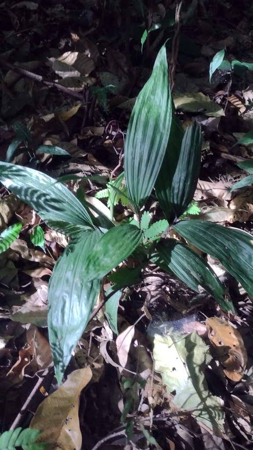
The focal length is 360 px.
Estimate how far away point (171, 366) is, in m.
0.55
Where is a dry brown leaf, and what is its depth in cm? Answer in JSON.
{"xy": [228, 347], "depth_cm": 58.6}
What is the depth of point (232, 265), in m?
0.45
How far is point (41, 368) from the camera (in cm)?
57.4
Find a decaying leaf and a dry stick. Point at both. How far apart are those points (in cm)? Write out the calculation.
Decaying leaf: at (187, 376), depth ≈ 54.2 cm
Dry stick: at (30, 397), depth ≈ 54.2 cm
Offset across the image ≈ 24.1 cm
Depth offset = 54.2 − 54.2 = 0.0 cm
Straight-line distance = √(offset across the image² + depth offset²) = √(24.1² + 0.0²) = 24.1 cm
